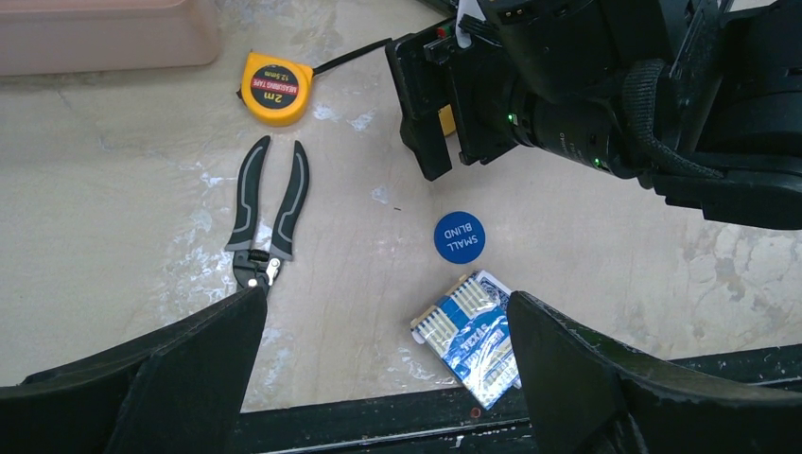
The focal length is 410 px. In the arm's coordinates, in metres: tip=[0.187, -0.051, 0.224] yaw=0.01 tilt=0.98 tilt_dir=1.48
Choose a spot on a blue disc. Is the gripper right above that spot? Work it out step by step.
Blue disc: at (458, 231)
Spot straight below the gripper: (357, 288)
Error right in the image: about 0.093 m
Error up in the image: about 0.053 m
Image right, in the arm's axes = (cos(yaw), sin(yaw)) = (cos(0.01), sin(0.01)) = (1.000, 0.010)
Image up, in the arm's axes = (-sin(yaw), cos(yaw)) = (-0.010, 1.000)
Move = error right * image right + error up * image up = 0.093 * (1.000, 0.010) + 0.053 * (-0.010, 1.000) = (0.092, 0.054) m
Goal = tip + move = (0.187, -0.051) + (0.092, 0.054) = (0.279, 0.003) m
Distance to move = sqrt(0.092^2 + 0.054^2) = 0.107 m
Lined up (within 0.02 m)? 0.107 >= 0.02, so no
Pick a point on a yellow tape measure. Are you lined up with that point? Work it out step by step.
Yellow tape measure: at (276, 79)
Spot straight below the gripper: (357, 288)
Error right in the image: about -0.075 m
Error up in the image: about 0.177 m
Image right, in the arm's axes = (cos(yaw), sin(yaw)) = (cos(0.01), sin(0.01)) = (1.000, 0.010)
Image up, in the arm's axes = (-sin(yaw), cos(yaw)) = (-0.010, 1.000)
Move = error right * image right + error up * image up = -0.075 * (1.000, 0.010) + 0.177 * (-0.010, 1.000) = (-0.077, 0.176) m
Goal = tip + move = (0.187, -0.051) + (-0.077, 0.176) = (0.110, 0.125) m
Distance to move = sqrt((-0.077)^2 + 0.176^2) = 0.192 m
Lined up (within 0.02 m)? 0.192 >= 0.02, so no
